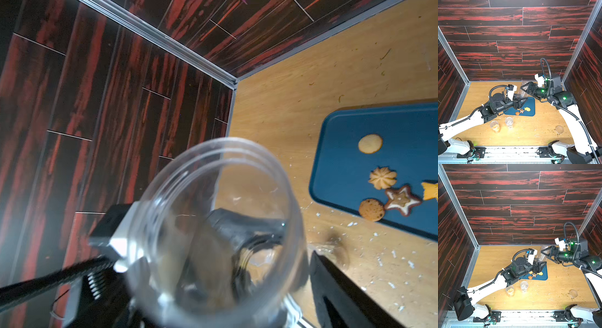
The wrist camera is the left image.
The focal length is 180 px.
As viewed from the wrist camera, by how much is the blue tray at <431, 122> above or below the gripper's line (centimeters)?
up: 0.2 centimetres
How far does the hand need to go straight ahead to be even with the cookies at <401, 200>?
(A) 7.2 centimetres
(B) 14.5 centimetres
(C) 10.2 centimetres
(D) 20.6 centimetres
D
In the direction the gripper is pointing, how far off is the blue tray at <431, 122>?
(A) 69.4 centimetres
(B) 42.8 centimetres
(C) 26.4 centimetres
C
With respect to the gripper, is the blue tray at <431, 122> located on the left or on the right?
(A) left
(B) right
B
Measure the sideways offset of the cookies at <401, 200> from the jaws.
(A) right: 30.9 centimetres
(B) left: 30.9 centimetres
A
